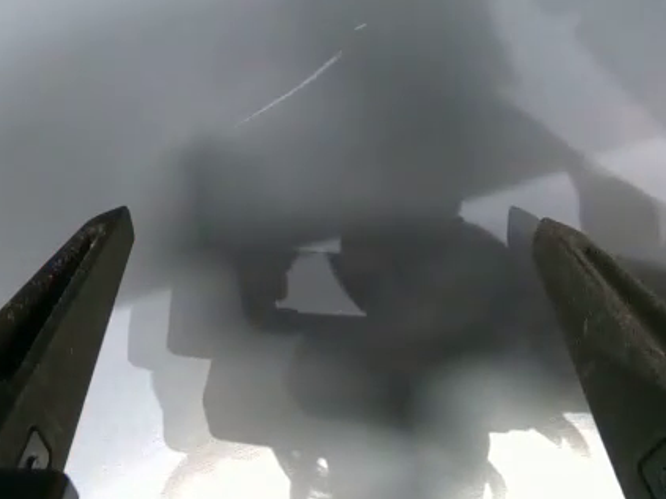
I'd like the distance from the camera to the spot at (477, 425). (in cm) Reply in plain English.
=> Around 13.7 cm.
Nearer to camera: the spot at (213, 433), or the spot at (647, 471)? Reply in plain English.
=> It looks like the spot at (647, 471) is nearer.
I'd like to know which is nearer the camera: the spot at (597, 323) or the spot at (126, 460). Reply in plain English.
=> the spot at (597, 323)
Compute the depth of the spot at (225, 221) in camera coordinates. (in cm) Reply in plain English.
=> The spot at (225, 221) sits about 15.4 cm away.
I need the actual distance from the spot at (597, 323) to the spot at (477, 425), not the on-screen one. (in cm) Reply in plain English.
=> Roughly 4.8 cm in a straight line.
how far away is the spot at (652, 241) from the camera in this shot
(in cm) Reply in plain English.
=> I'd say 14.3 cm.
